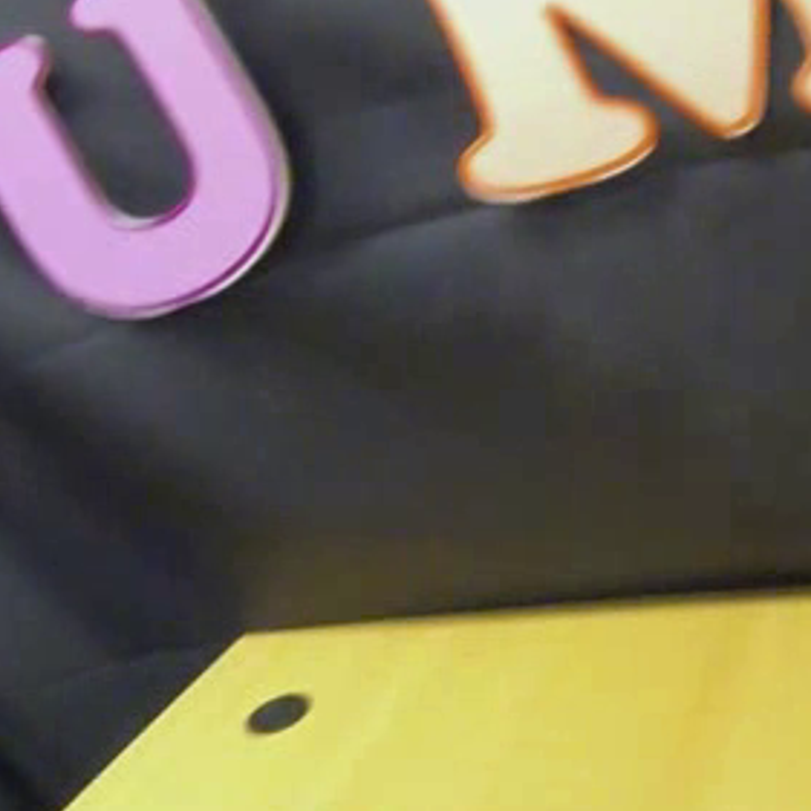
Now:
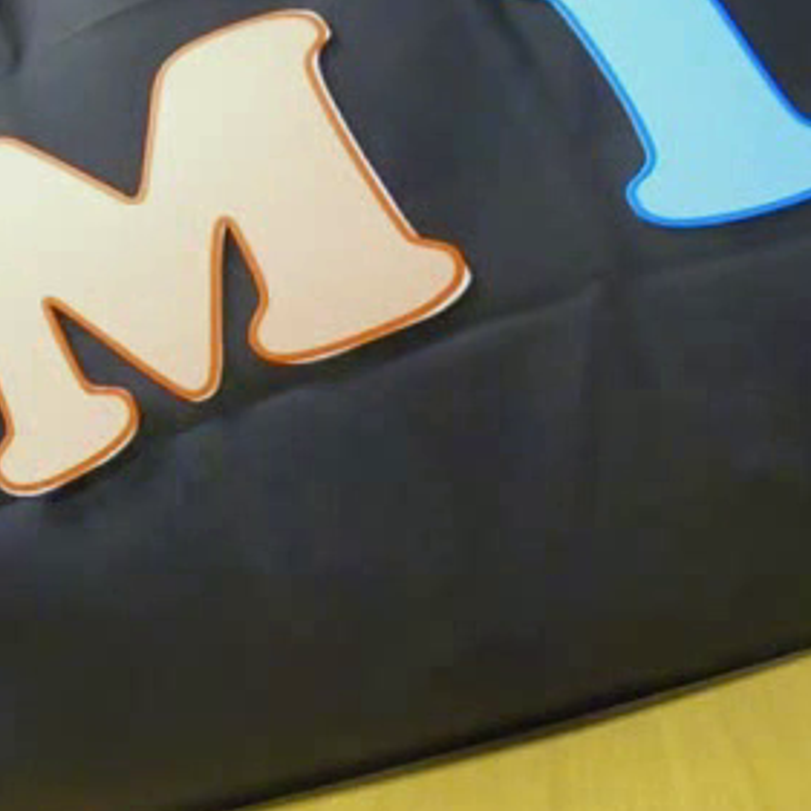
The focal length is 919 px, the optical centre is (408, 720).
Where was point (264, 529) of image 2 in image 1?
[782, 289]
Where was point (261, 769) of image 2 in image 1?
[701, 560]
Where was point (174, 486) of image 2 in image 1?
[681, 220]
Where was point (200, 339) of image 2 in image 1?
[739, 74]
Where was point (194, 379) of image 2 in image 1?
[728, 112]
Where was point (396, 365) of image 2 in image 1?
out of view
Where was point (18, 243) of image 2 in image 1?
out of view
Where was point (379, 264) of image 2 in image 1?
out of view
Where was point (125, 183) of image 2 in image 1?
out of view
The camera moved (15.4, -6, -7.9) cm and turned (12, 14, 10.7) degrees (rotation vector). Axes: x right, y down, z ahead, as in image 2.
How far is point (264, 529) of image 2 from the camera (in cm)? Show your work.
Match in image 1: (782, 289)
Lens distortion: too large to triangulate
Estimated depth ≈ 63.6 cm
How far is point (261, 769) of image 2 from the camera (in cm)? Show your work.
Match in image 1: (701, 560)
Lens distortion: too large to triangulate
Estimated depth ≈ 73.8 cm
